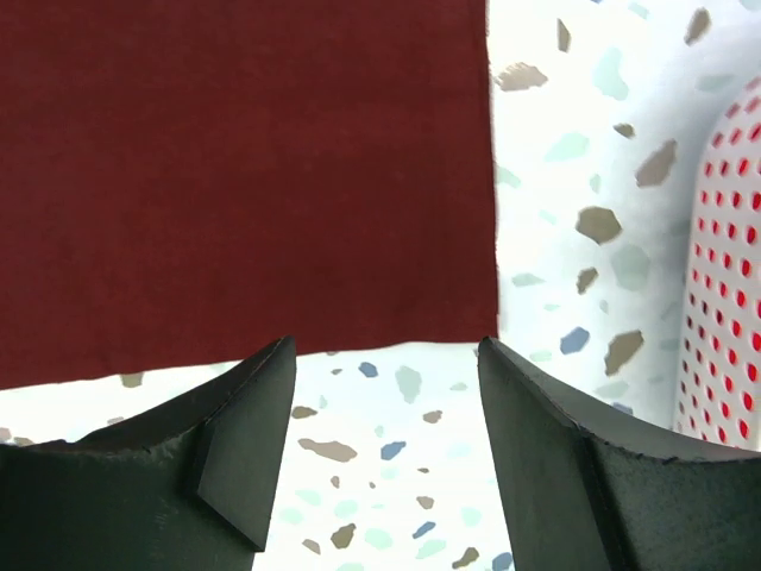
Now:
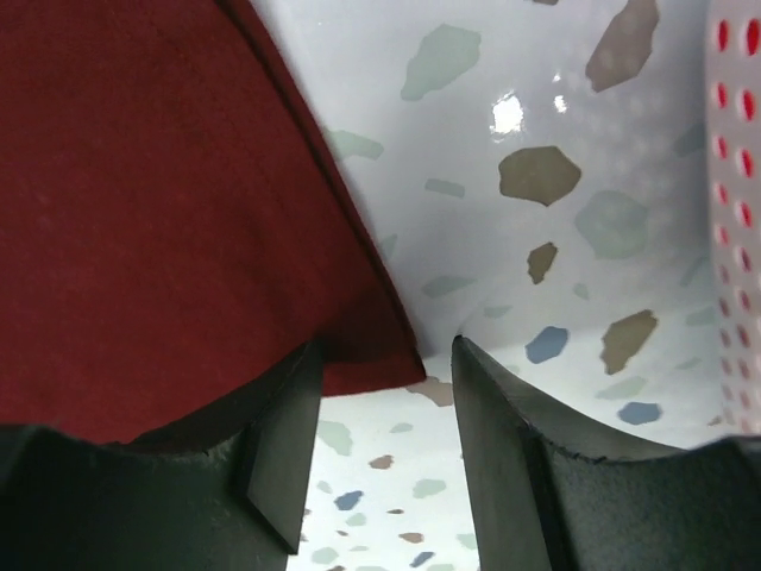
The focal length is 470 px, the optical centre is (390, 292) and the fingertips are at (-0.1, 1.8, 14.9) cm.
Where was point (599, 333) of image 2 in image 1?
[608, 340]
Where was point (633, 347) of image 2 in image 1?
[625, 357]
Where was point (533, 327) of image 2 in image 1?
[569, 325]
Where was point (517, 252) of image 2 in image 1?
[574, 269]
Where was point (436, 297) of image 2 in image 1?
[518, 287]
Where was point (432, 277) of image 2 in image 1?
[520, 272]
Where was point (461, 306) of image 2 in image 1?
[531, 297]
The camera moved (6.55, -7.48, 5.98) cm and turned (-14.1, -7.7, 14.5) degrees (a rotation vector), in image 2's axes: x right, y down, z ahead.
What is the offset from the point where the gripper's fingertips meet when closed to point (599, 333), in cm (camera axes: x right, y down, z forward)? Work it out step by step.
In image 1: (608, 340)
Lens distortion: small
With the camera's turn undone = (608, 340) rotated by (14.1, 7.7, -14.5) degrees = (686, 153)
Shift in y = 153 - 333 = -180 px
Pixels from centre = 153 - 292 = -139 px
Depth = (focal length * move down - pixels from centre * move ahead) / shift = (470 * (-7.48) - (-139) * 5.98) / (-180) = (-3515.6 - (-831.22)) / (-180) = -2684.38 / (-180) = 14.9 cm
Right of the camera = (x - centre x) * depth / focal length = (599 - 390) * 14.9 / 470 = 6.6 cm
Down from the camera = (y - centre y) * depth / focal length = (333 - 292) * 14.9 / 470 = 1.3 cm
From the fingertips = (right, down, depth) - fingertips = (6.6, 1.3, 14.9) - (-0.1, 1.8, 14.9) = (6.7, -0.5, 0.0) cm
Between the fingers? no
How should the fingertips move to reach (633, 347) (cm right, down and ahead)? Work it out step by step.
In image 1: (625, 357)
Lens distortion: small
With the camera's turn undone = (625, 357) rotated by (14.1, 7.7, -14.5) degrees = (708, 167)
Shift in y = 167 - 347 = -180 px
Pixels from centre = 167 - 292 = -125 px
Depth = (focal length * move down - pixels from centre * move ahead) / shift = (470 * (-7.48) - (-125) * 5.98) / (-180) = (-3515.6 - (-747.5)) / (-180) = -2768.1 / (-180) = 15.4 cm
Right of the camera = (x - centre x) * depth / focal length = (633 - 390) * 15.4 / 470 = 8.0 cm
Down from the camera = (y - centre y) * depth / focal length = (347 - 292) * 15.4 / 470 = 1.8 cm
From the fingertips = (right, down, depth) - fingertips = (8.0, 1.8, 15.4) - (-0.1, 1.8, 14.9) = (8.1, 0.0, 0.5) cm
Between the fingers? no
